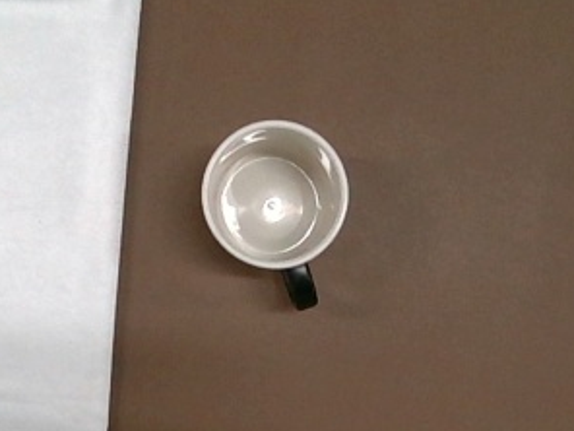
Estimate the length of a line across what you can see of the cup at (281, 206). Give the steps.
Real span ≈ 10.4 cm
Endpoints: (240, 259), (331, 145)
Apparent span = √((331 - 240)² + (259 - 145)²) = 146 px
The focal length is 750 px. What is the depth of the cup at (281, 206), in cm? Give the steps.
Depth = focal length · real span / apparent span = 750 · 10.4 / 146 = 53.4 cm
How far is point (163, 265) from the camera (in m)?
0.570
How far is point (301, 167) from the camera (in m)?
0.556
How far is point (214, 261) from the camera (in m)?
0.570
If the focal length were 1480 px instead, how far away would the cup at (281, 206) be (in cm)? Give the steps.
Depth = focal length · real span / apparent span = 1480 · 10.4 / 146 = 105.4 cm
